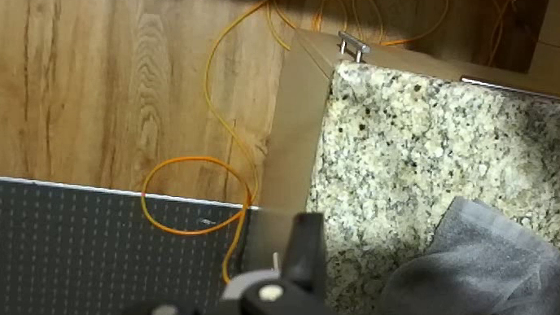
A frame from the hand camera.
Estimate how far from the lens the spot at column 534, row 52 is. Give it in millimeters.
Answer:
about 1482 millimeters
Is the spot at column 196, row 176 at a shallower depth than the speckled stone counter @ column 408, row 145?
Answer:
nope
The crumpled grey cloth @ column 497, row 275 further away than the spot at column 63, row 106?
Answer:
nope
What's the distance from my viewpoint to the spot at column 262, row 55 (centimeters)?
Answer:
about 145.2 centimeters
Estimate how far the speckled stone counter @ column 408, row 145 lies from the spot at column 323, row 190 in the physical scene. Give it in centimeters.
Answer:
about 10.1 centimeters
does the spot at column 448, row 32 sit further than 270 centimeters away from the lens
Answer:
nope
